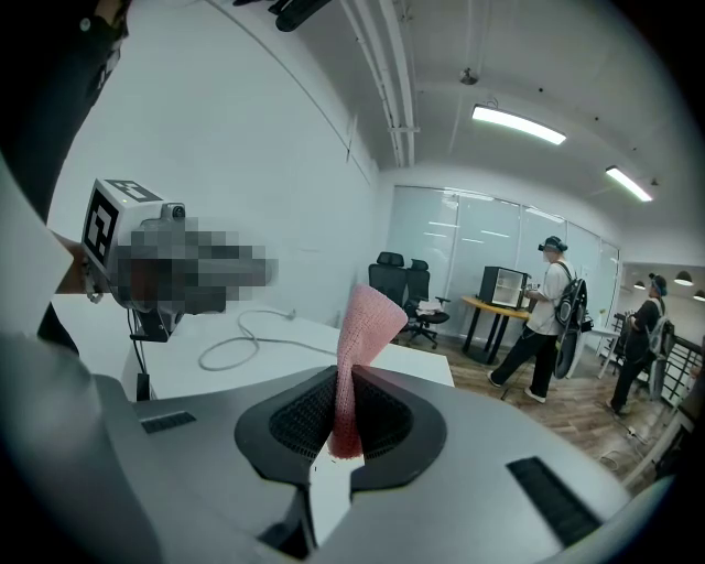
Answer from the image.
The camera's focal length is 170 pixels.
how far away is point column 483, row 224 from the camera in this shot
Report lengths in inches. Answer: 85.0 in
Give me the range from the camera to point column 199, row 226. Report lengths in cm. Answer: 48.3 cm
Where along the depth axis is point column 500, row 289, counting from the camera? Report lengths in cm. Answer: 163.9 cm
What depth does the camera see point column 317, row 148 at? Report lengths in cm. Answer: 103.0 cm
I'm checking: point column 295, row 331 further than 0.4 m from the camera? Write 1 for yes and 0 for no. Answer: 1
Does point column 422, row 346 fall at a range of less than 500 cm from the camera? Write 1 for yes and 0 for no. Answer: 1
